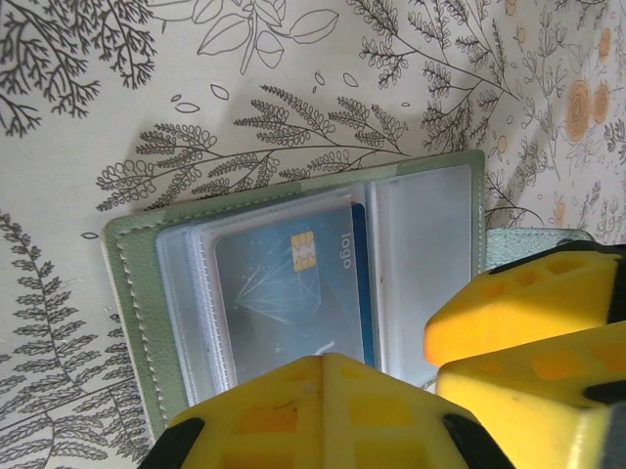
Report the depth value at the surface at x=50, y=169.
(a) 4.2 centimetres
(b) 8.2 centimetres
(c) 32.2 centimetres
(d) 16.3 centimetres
b
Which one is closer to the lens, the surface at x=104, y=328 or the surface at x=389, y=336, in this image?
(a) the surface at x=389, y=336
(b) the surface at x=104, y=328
b
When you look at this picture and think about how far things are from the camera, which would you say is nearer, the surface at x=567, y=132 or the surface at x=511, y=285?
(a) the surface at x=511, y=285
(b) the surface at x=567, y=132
a
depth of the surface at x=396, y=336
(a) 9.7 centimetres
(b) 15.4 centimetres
b
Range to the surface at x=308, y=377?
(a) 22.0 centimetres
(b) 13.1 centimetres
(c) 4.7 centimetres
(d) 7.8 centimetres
d
